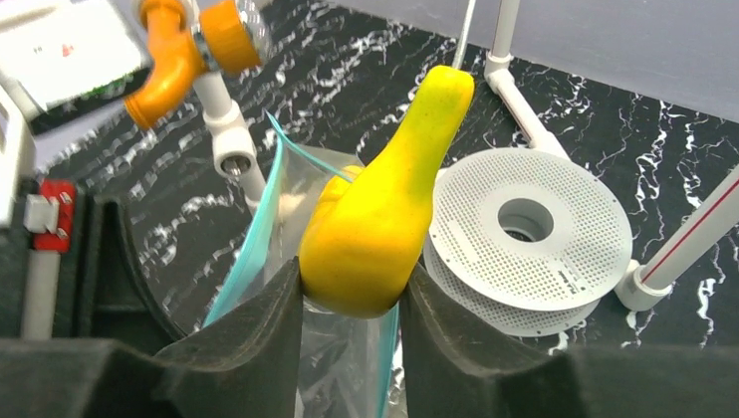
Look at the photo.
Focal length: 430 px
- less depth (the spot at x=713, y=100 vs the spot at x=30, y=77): spot at x=30, y=77
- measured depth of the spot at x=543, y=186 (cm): 46.4
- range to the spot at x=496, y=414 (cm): 5.0
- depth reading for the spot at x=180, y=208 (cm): 55.2
